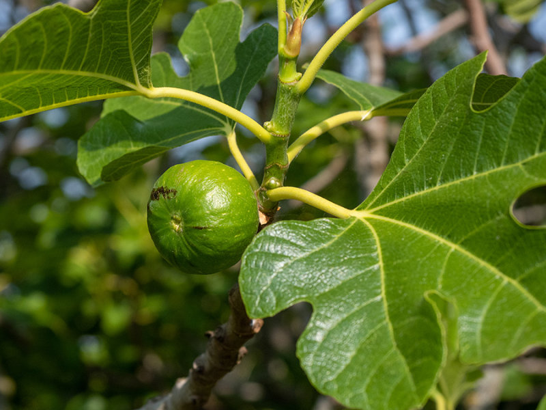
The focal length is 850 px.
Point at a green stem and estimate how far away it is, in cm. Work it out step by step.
Position in the image: (278, 143)
Opposite edges: (266, 213), (281, 59)
Size in the image = √((281 − 266)² + (213 − 59)²) = 155 px
Physical size ≈ 5.8 cm
Distance from the camera = focal length × physical size ÷ size in the image = 850 × 5.8 ÷ 155 = 31.8 cm
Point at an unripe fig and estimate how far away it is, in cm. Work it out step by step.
Position in the image: (201, 216)
Opposite edges: (200, 160), (204, 272)
Size in the image = √((204 − 200)² + (272 − 160)²) = 112 px
Physical size ≈ 4.1 cm
Distance from the camera = focal length × physical size ÷ size in the image = 850 × 4.1 ÷ 112 = 31.1 cm
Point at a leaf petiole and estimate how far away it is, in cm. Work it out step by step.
Position in the image: (209, 104)
Opposite edges: (139, 88), (270, 134)
Size in the image = √((270 − 139)² + (134 − 88)²) = 139 px
Physical size ≈ 5.3 cm
Distance from the camera = focal length × physical size ÷ size in the image = 850 × 5.3 ÷ 139 = 32.4 cm
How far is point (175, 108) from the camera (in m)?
0.399
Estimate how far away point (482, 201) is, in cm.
28.1
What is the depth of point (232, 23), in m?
0.406
